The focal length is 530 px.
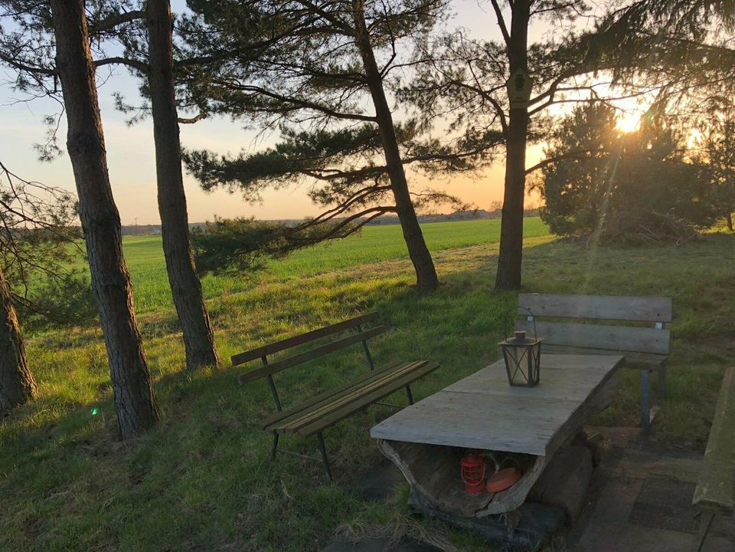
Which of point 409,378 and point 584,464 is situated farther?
point 409,378

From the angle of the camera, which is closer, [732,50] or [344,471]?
[344,471]

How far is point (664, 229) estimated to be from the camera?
806 inches

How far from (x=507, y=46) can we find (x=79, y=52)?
695cm

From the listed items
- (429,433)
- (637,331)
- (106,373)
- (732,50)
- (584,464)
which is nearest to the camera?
(429,433)

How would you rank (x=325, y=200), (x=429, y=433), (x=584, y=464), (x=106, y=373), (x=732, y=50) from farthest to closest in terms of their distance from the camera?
(x=325, y=200) > (x=106, y=373) > (x=732, y=50) > (x=584, y=464) > (x=429, y=433)

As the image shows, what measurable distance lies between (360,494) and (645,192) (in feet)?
67.8

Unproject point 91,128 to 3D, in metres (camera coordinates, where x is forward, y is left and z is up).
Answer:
(4.39, 2.28, 1.22)

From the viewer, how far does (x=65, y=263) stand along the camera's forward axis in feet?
24.5

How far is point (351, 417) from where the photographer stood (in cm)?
435

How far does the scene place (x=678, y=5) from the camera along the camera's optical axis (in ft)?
18.1

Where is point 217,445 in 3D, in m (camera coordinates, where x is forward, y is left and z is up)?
(4.18, 1.18, -1.33)

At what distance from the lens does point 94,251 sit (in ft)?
14.4

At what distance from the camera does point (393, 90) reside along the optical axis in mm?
9898

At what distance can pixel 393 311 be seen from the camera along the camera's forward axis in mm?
8617

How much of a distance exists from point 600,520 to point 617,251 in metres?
18.0

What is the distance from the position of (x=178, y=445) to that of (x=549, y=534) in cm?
301

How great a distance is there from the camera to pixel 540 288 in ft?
31.1

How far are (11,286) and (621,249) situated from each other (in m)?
18.6

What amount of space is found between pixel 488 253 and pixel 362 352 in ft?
56.0

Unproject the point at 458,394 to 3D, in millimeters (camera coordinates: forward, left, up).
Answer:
(3043, -523, -677)

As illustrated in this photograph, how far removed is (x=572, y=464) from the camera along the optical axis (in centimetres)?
291

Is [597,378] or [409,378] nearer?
[597,378]
